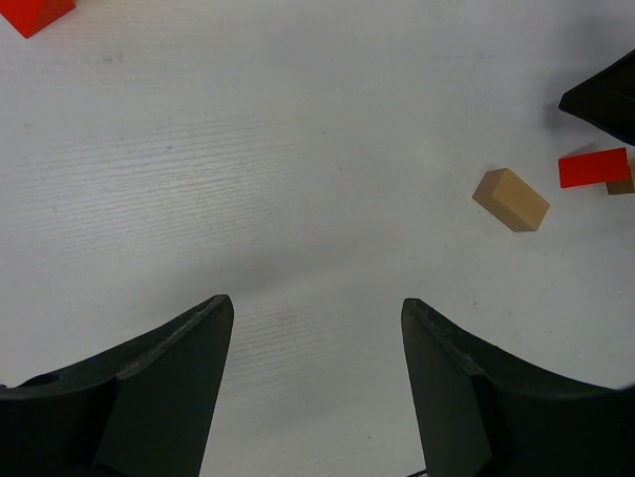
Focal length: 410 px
Query: Which side of the tan block at (502, 193), right or left from the camera's view, is nearer to the red block at (607, 165) for a hand to reach in?
Result: Right
Query: An arm moving in from the image's left side grabs the first object it reaches horizontally. Which is it, the tan block at (502, 193) or the red block at (607, 165)?
Result: The tan block
